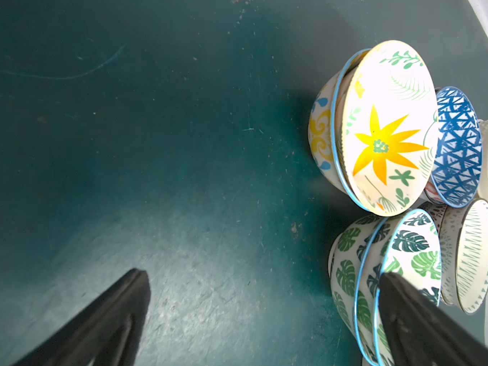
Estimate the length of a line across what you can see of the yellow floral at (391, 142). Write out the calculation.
Actual size ≈ 5.6 cm
Edges: (380, 179), (399, 118)
Apparent size = √((399 − 380)² + (179 − 118)²) = 64 px
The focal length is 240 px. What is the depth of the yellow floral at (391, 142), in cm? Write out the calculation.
Distance from the camera = focal length × actual size / apparent size = 240 × 5.6 / 64 = 21.0 cm
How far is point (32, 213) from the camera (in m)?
0.112
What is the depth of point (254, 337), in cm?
18.2
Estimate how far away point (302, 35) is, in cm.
21.0
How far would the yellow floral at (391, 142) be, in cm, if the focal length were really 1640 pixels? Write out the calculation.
Distance from the camera = focal length × actual size / apparent size = 1640 × 5.6 / 64 = 143.5 cm
